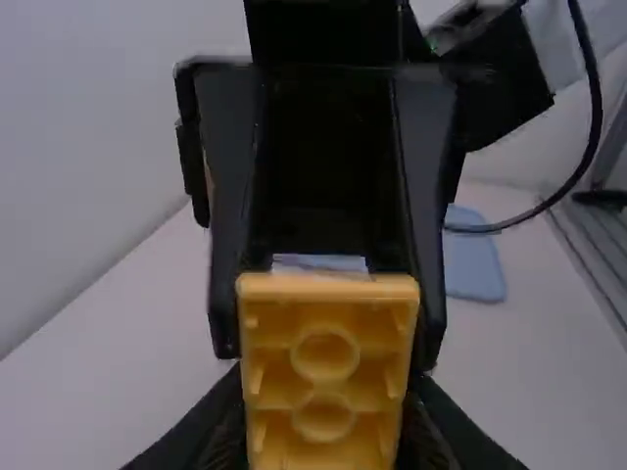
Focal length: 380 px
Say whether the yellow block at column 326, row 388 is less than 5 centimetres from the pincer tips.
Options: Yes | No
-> Yes
